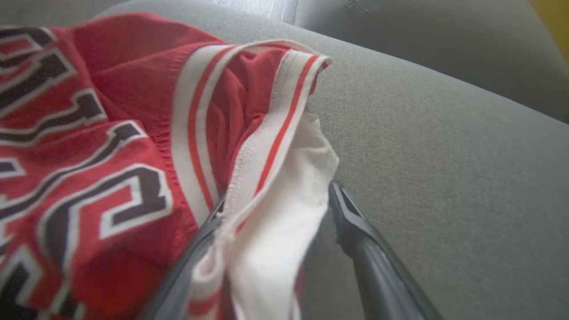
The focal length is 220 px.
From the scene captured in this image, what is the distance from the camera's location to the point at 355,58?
18.4 cm

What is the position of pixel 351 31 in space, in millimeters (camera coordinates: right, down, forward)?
(116, -205, 362)

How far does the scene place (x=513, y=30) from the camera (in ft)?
1.124

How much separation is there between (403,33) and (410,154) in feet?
0.930

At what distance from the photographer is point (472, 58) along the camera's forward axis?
1.129ft

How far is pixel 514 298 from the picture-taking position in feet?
0.392

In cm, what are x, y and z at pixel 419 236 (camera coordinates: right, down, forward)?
(8.0, 4.8, 12.5)

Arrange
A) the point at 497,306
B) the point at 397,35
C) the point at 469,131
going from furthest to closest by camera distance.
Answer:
the point at 397,35
the point at 469,131
the point at 497,306

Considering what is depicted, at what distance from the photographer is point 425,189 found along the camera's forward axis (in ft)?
0.458

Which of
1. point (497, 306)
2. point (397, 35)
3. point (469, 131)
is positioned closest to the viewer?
point (497, 306)

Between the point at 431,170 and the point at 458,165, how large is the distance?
2.6cm

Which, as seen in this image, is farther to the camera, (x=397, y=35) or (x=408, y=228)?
(x=397, y=35)

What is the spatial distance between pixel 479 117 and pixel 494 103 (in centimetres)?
3.9

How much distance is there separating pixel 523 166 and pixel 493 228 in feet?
0.256

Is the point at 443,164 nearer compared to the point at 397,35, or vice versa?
the point at 443,164

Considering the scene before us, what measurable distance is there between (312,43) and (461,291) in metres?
0.197

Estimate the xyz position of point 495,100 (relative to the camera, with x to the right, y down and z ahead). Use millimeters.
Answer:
(209, -52, 204)

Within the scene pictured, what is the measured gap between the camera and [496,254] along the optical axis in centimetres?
12.9

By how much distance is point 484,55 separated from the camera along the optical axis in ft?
1.123

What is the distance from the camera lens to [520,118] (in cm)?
20.1

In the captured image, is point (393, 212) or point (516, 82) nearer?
point (393, 212)

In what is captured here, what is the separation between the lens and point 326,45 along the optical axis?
0.184 meters

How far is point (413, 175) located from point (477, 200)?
0.163 ft
